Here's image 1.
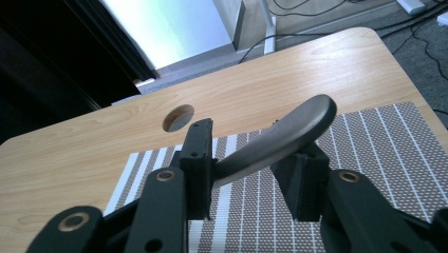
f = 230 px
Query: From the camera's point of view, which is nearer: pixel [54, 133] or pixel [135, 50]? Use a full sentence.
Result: Checking pixel [54, 133] against pixel [135, 50], the one with less depth is pixel [54, 133].
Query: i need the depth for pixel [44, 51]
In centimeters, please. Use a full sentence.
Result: Pixel [44, 51] has a depth from the camera of 122.9 cm.
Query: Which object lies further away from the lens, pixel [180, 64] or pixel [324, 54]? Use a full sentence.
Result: From the camera's viewpoint, the farther of pixel [180, 64] and pixel [324, 54] is pixel [180, 64].
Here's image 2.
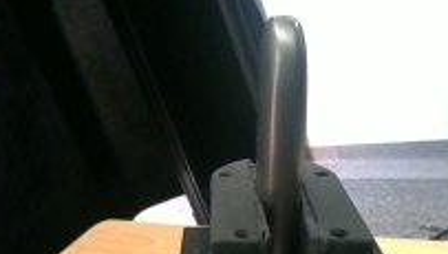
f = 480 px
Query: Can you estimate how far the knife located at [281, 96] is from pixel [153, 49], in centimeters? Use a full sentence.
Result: Taking depth into account, pixel [153, 49] and the knife located at [281, 96] are 147.1 cm apart.
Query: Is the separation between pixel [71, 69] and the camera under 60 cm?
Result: No.
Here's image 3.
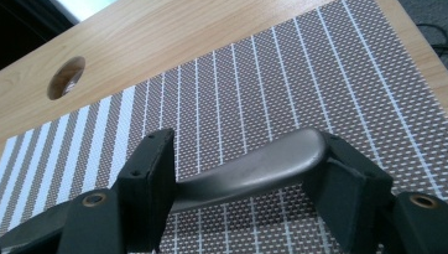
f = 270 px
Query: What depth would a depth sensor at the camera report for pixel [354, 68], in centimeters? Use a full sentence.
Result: The depth at pixel [354, 68] is 12.4 cm.
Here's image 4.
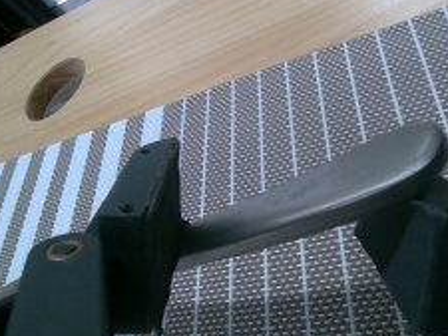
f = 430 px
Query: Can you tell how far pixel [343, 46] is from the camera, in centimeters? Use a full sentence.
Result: The depth of pixel [343, 46] is 17.2 cm.
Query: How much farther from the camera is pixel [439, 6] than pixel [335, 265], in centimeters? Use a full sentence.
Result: Seen from the camera, pixel [439, 6] lies further off than pixel [335, 265] by about 2.8 cm.
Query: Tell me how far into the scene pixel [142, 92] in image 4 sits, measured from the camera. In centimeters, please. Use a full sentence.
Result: From the lens, pixel [142, 92] in image 4 is about 22.4 cm away.
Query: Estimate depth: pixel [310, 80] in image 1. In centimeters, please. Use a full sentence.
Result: Judging by eye, pixel [310, 80] in image 1 is 24.7 cm from the camera.
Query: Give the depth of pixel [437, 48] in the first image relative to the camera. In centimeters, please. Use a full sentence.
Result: Along the camera's viewing axis, pixel [437, 48] in the first image is 93.8 cm out.
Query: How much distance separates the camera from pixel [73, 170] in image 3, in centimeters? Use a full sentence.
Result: Along the camera's viewing axis, pixel [73, 170] in image 3 is 17.7 cm out.
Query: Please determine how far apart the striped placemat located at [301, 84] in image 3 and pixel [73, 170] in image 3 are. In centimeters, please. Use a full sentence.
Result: Measured in 3D, the distance from the striped placemat located at [301, 84] in image 3 to pixel [73, 170] in image 3 is 15.4 cm.
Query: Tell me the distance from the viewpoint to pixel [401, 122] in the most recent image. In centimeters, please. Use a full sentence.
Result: The camera sees pixel [401, 122] in the most recent image at a depth of 14.4 cm.
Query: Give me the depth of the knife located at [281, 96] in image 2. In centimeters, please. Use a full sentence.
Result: From where the picture was taken, the knife located at [281, 96] in image 2 is about 8.5 cm away.
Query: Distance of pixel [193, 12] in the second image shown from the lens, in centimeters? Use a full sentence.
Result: The depth of pixel [193, 12] in the second image shown is 140.7 cm.
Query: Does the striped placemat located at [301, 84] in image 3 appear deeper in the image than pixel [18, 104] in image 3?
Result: No.
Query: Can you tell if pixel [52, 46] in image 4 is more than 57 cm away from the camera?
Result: No.
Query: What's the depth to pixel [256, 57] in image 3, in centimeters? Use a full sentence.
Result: From where the picture was taken, pixel [256, 57] in image 3 is about 15.3 cm away.
